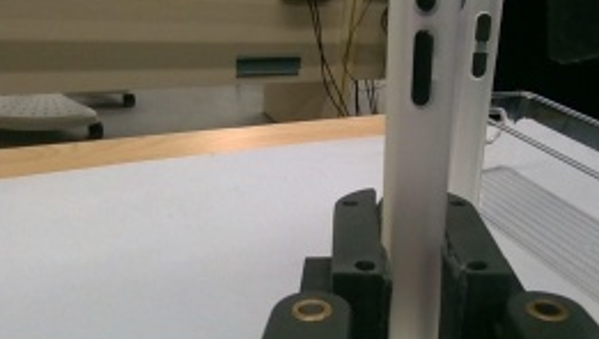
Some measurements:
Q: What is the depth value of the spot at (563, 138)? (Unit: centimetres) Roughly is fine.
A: The depth is 40 centimetres.
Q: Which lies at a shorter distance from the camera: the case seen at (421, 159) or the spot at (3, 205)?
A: The case seen at (421, 159) is closer.
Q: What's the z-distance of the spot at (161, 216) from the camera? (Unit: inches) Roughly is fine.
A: Maybe 13 inches.
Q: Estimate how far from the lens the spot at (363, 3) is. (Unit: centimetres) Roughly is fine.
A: 160 centimetres, roughly.
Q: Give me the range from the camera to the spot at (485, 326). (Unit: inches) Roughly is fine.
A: Around 3 inches.
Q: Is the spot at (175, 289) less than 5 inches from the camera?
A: no
